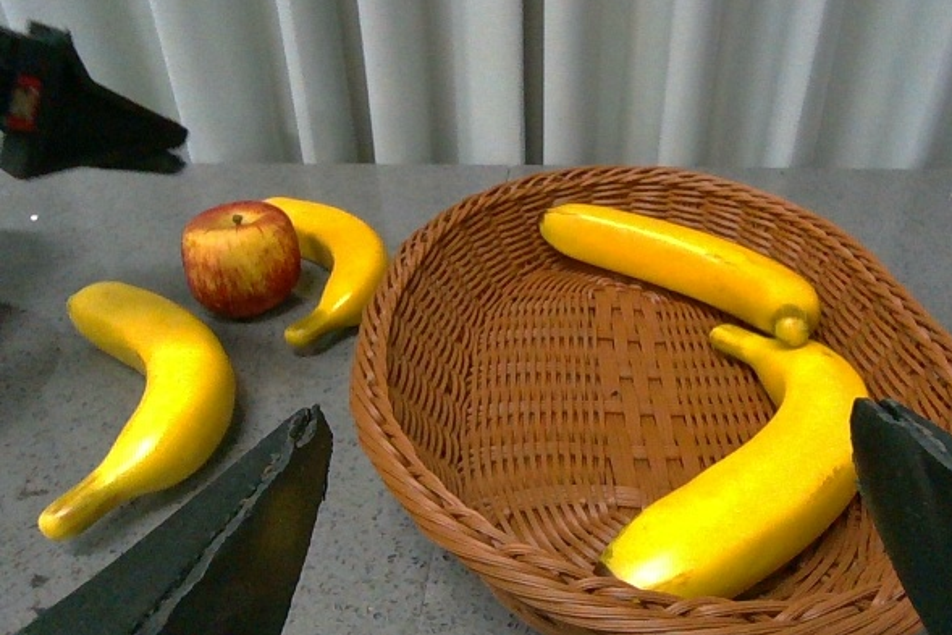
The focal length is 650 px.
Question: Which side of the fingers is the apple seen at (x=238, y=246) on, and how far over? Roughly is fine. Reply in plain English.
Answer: About 173mm to the left.

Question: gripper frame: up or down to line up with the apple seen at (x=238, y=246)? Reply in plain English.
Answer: Move the gripper down.

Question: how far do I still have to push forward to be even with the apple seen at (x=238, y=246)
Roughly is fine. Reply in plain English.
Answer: 259mm forward.

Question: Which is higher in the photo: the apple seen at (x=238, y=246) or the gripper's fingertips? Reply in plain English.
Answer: The apple seen at (x=238, y=246) is higher in the photo.

